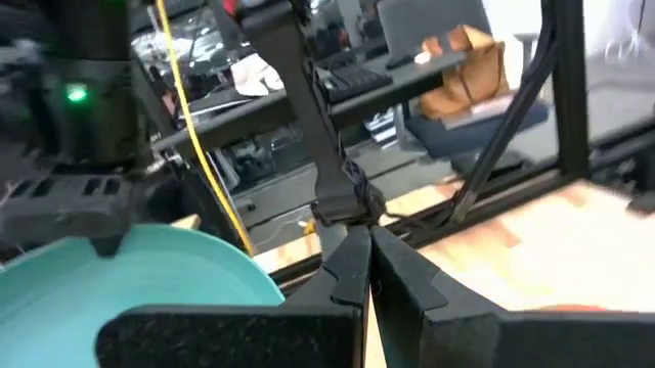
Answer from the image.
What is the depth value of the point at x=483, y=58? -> Somewhere near 1.391 meters.
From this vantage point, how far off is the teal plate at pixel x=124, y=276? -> Roughly 0.265 meters.
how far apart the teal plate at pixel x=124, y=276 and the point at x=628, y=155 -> My estimate is 0.721 meters.
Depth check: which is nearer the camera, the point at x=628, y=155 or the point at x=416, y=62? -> The point at x=628, y=155 is nearer the lens.
